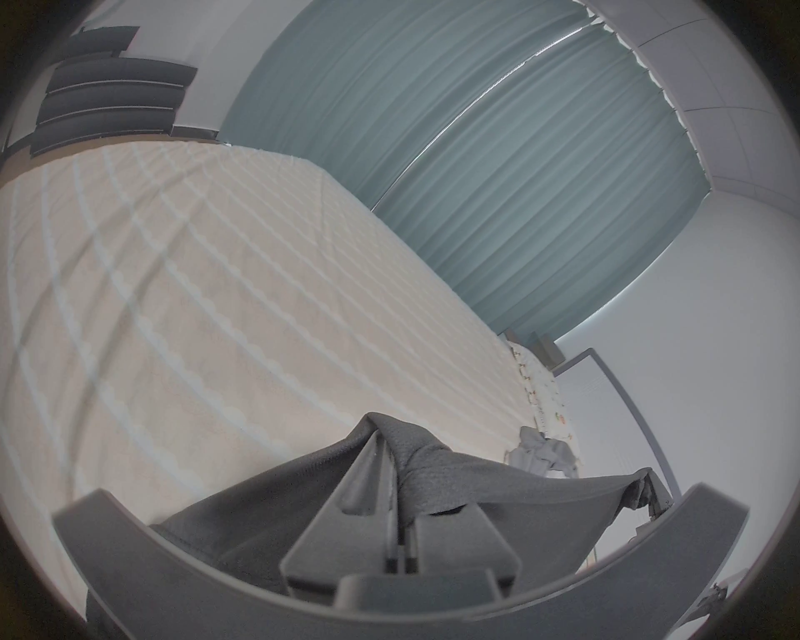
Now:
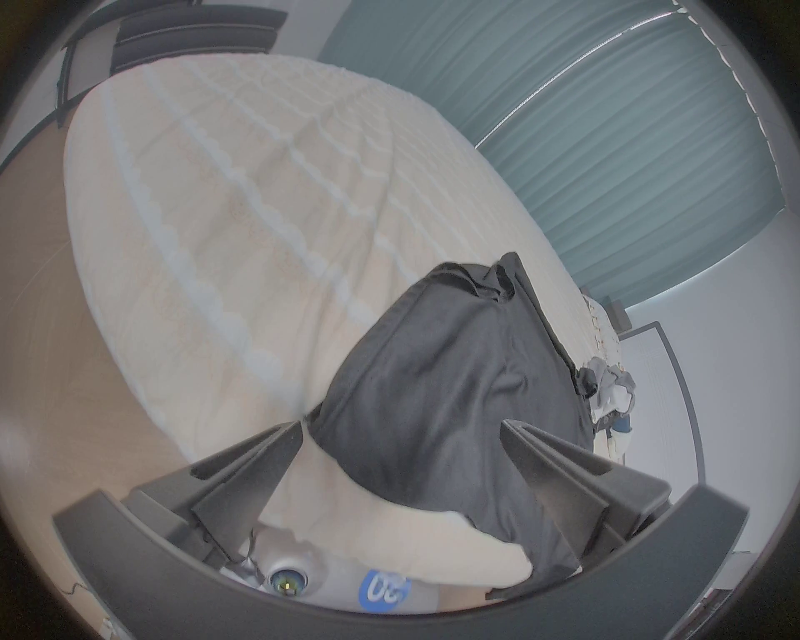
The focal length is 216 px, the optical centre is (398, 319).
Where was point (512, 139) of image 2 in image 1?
[413, 192]
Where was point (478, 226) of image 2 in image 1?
[285, 361]
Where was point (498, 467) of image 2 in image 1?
out of view
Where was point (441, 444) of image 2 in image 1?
out of view
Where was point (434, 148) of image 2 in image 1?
[264, 234]
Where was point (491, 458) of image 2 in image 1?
out of view
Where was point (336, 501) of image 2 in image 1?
out of view
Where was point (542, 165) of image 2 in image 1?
[446, 215]
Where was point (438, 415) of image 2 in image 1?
out of view
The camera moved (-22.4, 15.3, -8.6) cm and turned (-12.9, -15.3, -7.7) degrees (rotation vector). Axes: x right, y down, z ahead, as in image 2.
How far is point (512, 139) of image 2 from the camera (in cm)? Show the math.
Match in image 1: (413, 192)
Lens distortion: too large to triangulate
Depth ≈ 105.5 cm
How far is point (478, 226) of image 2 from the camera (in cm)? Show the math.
Match in image 1: (285, 361)
Lens distortion: too large to triangulate
Depth ≈ 37.6 cm
